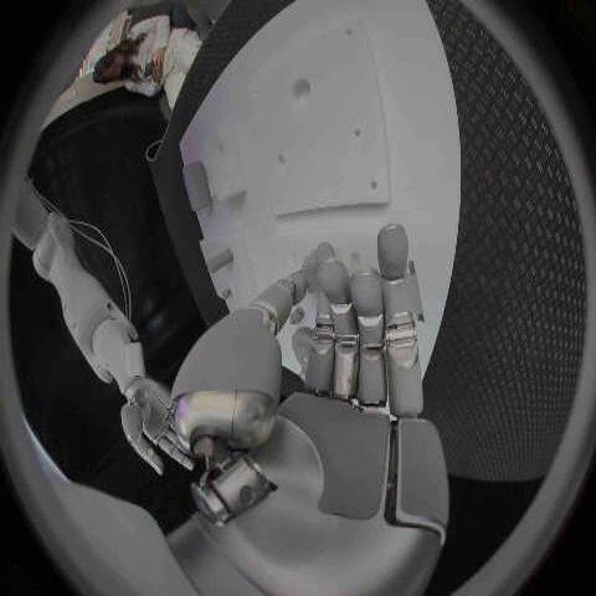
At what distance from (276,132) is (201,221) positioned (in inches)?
9.27

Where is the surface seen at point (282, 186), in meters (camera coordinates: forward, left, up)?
(0.142, 0.016, 0.082)

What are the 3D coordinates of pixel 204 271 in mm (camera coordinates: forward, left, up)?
(390, 246, 55)

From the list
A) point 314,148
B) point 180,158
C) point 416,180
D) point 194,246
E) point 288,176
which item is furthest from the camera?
point 194,246

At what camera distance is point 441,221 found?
0.086 metres

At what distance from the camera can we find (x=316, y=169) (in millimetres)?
117

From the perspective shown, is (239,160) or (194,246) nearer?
(239,160)

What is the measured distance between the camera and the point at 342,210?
5.01 inches

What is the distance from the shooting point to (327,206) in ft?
0.412

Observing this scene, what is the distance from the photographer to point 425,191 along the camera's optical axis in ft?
0.279

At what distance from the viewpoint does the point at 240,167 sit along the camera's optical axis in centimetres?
16.2

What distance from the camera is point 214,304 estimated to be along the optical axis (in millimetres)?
447

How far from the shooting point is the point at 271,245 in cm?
19.3

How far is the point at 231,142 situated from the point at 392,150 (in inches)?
6.37

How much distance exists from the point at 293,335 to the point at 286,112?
21.1cm

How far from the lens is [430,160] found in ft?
0.243

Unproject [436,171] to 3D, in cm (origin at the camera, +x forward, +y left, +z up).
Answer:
(7.5, -8.8, 6.5)

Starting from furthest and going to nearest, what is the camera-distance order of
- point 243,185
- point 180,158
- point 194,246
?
point 194,246 → point 180,158 → point 243,185

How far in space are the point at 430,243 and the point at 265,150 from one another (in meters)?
0.156

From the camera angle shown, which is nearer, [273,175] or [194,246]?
[273,175]

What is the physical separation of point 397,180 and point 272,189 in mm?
111

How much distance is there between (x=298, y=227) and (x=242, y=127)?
0.110 meters

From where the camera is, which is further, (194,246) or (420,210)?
(194,246)
